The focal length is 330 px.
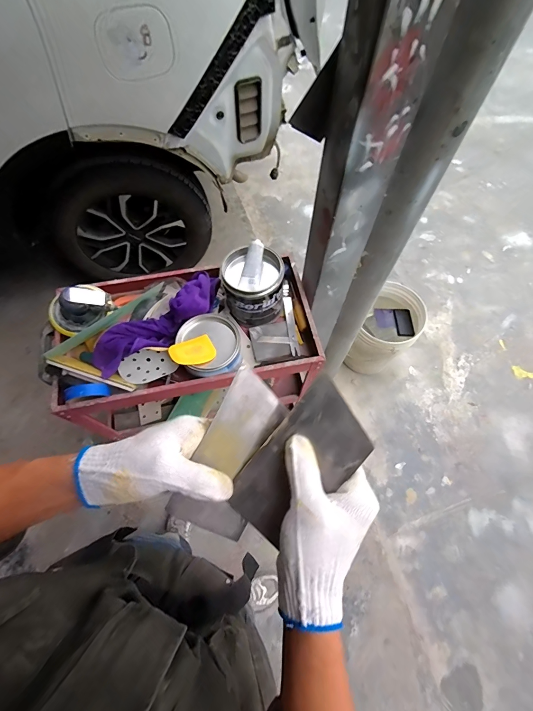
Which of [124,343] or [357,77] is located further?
[124,343]

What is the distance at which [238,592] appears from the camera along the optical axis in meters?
0.438

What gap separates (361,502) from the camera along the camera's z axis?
261mm

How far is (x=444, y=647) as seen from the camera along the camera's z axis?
114.5cm

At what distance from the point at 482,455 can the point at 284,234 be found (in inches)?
60.33

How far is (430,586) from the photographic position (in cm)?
121.3

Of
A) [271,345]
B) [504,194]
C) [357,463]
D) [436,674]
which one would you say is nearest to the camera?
[357,463]

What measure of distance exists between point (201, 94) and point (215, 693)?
133.5 cm

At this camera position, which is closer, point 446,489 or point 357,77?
point 357,77

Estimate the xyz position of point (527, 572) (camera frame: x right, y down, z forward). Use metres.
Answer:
(0.973, 0.808, 1.226)

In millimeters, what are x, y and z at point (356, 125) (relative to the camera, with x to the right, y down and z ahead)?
(131, -335, 478)

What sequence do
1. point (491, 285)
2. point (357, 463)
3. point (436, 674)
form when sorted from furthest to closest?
1. point (491, 285)
2. point (436, 674)
3. point (357, 463)

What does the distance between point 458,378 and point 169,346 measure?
4.534ft

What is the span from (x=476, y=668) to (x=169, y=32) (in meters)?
2.166

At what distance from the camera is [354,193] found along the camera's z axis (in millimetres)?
592

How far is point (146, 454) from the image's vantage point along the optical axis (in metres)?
0.263

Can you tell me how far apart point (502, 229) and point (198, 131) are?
72.55 inches

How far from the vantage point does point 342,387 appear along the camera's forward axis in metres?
1.564

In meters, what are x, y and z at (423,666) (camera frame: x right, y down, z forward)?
(0.527, 1.044, 1.105)

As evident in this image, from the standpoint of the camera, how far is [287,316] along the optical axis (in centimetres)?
91.3

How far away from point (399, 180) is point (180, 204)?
1.063 m

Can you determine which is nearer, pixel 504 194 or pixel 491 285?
pixel 491 285

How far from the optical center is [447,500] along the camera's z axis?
133.4cm
